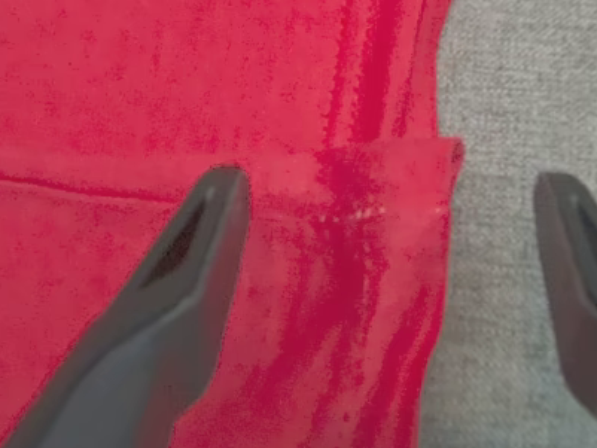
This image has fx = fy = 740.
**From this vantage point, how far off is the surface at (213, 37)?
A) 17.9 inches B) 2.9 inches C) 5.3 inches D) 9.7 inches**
C) 5.3 inches

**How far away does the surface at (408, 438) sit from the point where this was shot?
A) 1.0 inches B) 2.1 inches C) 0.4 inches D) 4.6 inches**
D) 4.6 inches

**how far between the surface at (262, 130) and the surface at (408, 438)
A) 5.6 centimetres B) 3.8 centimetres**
A) 5.6 centimetres

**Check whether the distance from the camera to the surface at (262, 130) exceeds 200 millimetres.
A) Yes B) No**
B) No

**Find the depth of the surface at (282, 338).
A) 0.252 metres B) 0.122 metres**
B) 0.122 metres

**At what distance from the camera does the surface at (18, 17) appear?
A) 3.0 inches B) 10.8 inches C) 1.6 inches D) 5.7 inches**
D) 5.7 inches

